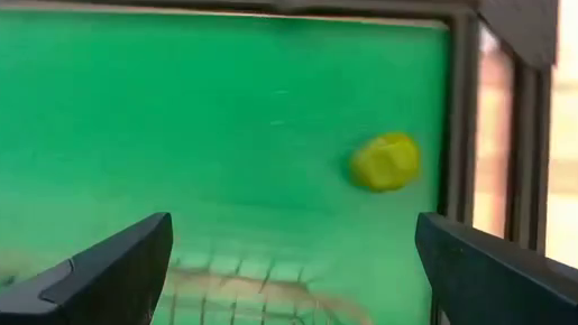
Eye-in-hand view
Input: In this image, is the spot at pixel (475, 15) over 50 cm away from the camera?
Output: Nope
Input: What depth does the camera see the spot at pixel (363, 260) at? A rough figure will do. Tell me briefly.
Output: It's roughly 30 cm from the lens.
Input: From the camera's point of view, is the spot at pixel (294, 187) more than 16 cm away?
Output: Yep
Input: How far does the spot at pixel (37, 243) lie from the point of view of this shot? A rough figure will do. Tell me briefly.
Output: The spot at pixel (37, 243) sits about 31 cm away.
